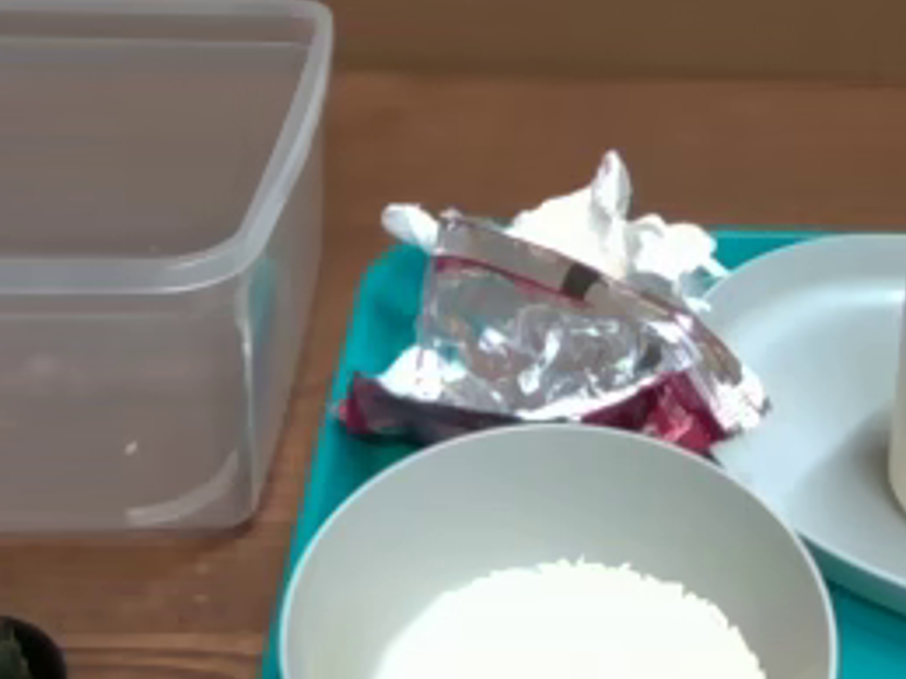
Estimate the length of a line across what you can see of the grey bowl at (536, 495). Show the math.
Real span ~ 11.9 cm
Edges: (281, 665), (834, 665)
Span in the image = 834 - 281 = 553 px
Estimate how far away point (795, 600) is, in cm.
26.5
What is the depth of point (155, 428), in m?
0.298
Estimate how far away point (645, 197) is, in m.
0.510
